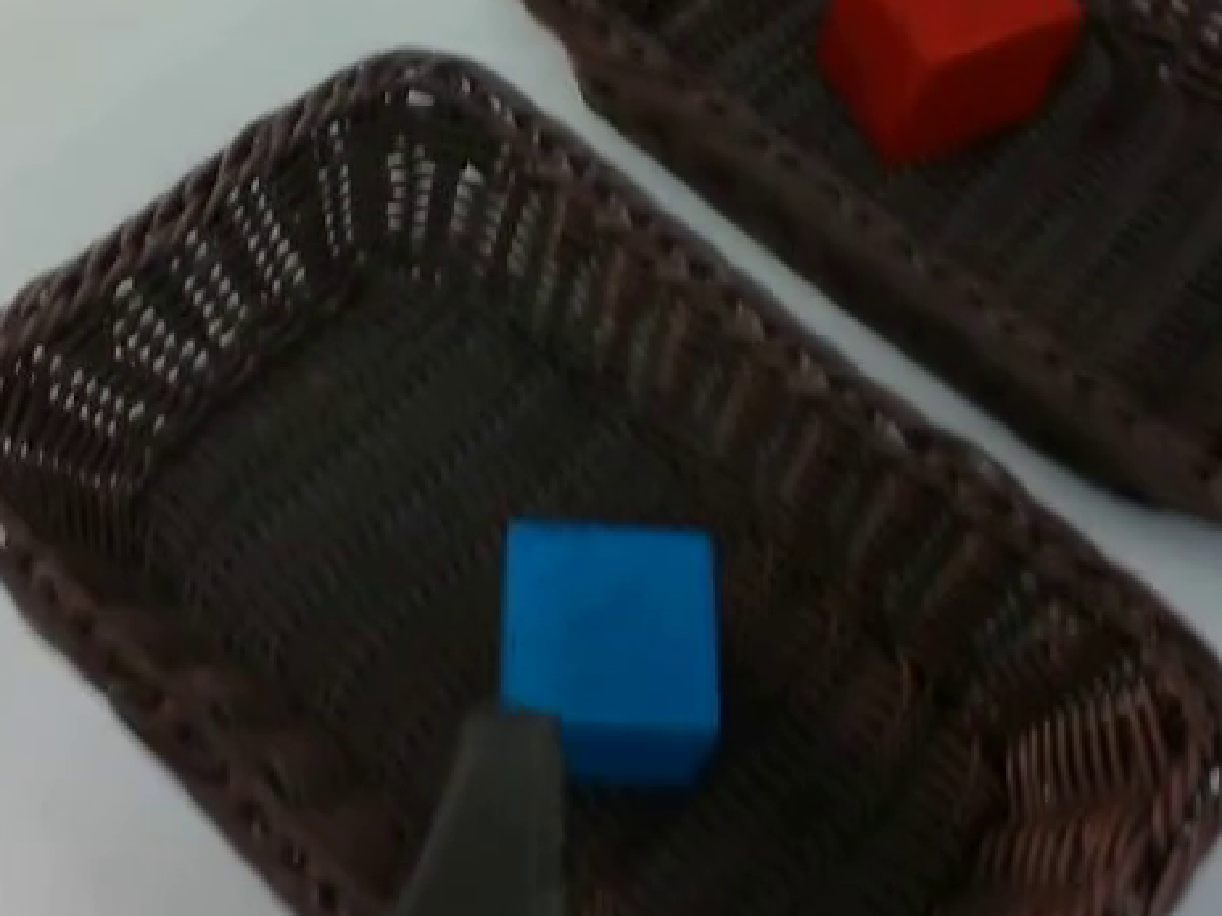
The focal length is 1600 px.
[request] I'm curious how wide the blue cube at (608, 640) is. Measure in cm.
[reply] 4.9cm
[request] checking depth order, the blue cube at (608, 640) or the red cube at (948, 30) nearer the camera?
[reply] The blue cube
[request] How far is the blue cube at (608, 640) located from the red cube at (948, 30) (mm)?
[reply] 206mm
